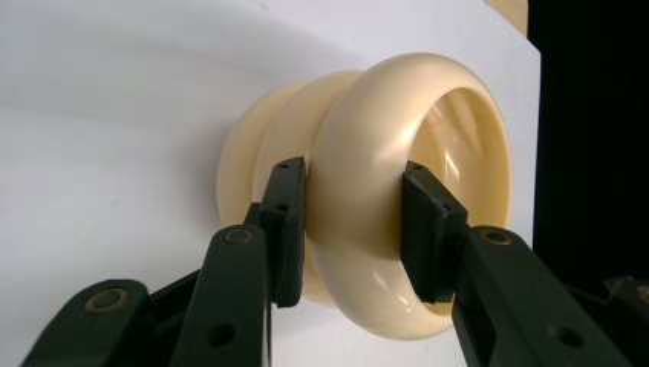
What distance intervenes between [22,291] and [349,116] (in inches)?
5.90

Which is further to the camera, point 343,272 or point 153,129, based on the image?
point 153,129

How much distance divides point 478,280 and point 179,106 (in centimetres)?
16.0

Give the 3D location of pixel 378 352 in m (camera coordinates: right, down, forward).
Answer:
(0.047, 0.144, 0.280)

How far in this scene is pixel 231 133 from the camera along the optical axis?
0.538 feet

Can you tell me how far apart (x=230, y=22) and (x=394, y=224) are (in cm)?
15.6

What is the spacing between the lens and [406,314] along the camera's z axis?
0.324ft

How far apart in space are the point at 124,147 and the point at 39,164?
3.2 cm

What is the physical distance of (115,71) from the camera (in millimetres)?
152

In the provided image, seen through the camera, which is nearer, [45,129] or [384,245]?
[384,245]

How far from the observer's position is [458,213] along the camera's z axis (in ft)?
0.24

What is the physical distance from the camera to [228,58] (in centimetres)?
18.6

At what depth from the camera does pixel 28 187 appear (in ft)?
0.44

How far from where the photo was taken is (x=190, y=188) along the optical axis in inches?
6.89

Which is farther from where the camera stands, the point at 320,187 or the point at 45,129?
the point at 45,129

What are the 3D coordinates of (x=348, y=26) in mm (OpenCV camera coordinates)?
(19, -115, 243)

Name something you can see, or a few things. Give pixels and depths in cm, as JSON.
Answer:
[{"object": "pot", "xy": [368, 214], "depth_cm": 9.1}]

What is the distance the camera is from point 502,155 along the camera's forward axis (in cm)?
17.1
